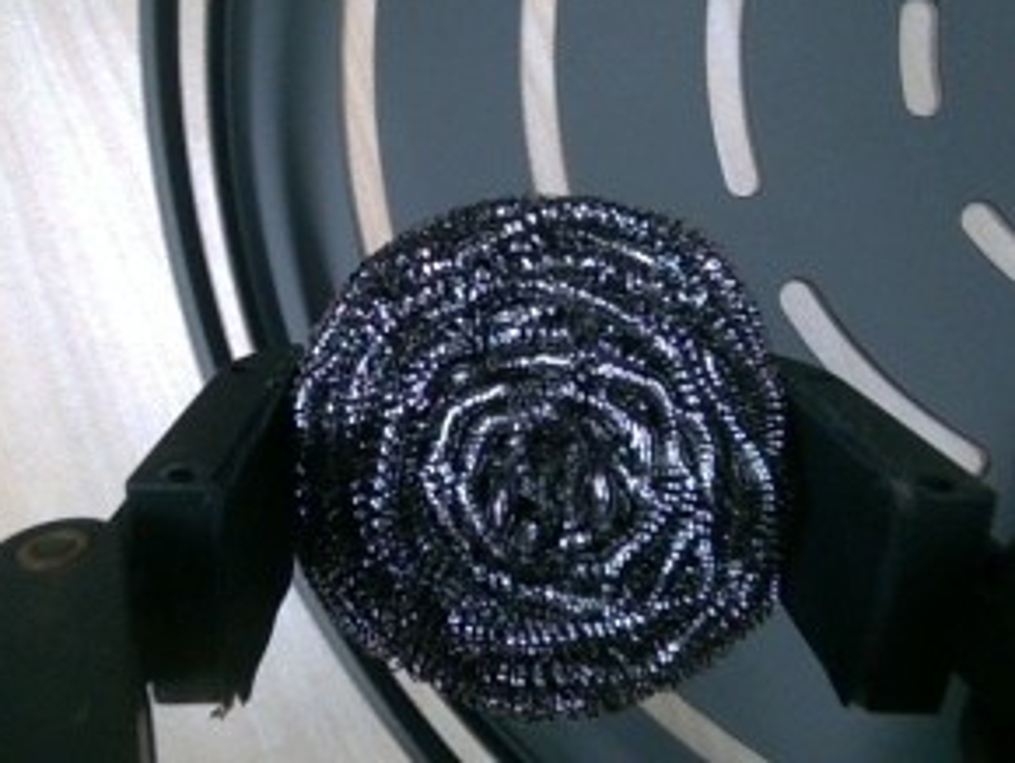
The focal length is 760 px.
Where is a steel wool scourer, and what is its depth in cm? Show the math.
Pixel: (540, 481)
Edge pixels: (540, 201), (540, 719)
Size in pixels = 719 - 201 = 518 px
Physical size ≈ 4.7 cm
Distance = focal length · physical size / size in pixels = 760 · 4.7 / 518 = 6.9 cm
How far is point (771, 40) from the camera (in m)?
0.164
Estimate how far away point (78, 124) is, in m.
0.179
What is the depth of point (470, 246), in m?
0.070
